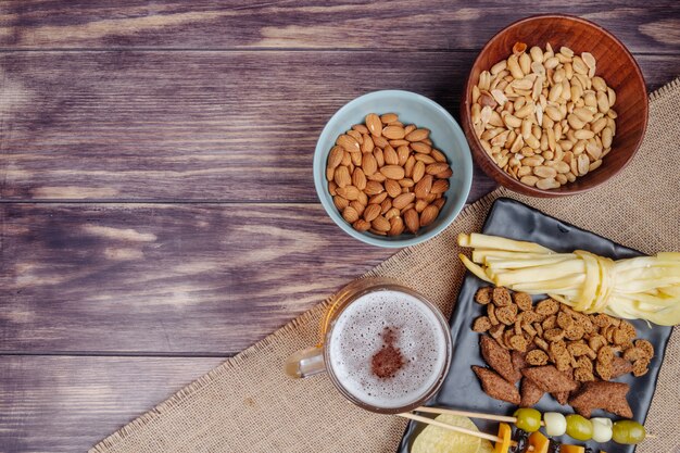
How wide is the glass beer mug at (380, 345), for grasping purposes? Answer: 117 mm
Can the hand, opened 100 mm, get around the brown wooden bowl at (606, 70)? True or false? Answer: False
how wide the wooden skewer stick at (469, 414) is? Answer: 3 mm
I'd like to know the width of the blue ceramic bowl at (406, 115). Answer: 120 mm
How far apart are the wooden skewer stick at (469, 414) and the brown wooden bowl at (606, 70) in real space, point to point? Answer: 286 mm
